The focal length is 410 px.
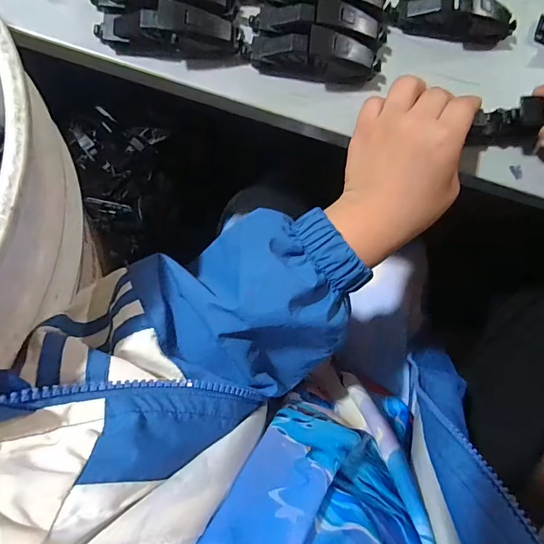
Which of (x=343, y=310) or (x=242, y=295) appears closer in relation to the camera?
(x=242, y=295)

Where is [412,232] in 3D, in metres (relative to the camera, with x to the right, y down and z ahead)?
(0.077, -0.022, 0.221)

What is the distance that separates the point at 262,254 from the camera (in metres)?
0.204

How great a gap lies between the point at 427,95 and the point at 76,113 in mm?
564

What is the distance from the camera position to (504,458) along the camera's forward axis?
15.64 inches

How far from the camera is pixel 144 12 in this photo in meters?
0.223

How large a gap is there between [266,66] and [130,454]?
21.5 cm

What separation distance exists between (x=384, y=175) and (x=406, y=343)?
0.220 meters

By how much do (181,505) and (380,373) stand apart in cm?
26.6

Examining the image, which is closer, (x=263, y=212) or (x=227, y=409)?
(x=227, y=409)

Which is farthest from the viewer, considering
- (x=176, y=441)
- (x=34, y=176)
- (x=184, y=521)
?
(x=34, y=176)

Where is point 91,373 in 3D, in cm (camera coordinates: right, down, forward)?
(-7.7, 4.3, 18.2)

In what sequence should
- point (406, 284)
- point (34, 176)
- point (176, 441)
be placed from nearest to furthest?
point (176, 441)
point (34, 176)
point (406, 284)

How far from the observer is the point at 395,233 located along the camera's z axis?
0.713 ft

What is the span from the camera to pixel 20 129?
16.2 cm

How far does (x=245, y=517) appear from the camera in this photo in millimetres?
153

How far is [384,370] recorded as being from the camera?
1.252 ft

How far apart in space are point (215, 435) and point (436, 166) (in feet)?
0.554

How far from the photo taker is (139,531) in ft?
0.451

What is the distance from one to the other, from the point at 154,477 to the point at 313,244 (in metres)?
0.128

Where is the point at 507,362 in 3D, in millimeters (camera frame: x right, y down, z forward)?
(244, 93, 416)

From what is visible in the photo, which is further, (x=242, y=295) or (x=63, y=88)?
(x=63, y=88)

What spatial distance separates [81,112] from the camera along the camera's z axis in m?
0.625
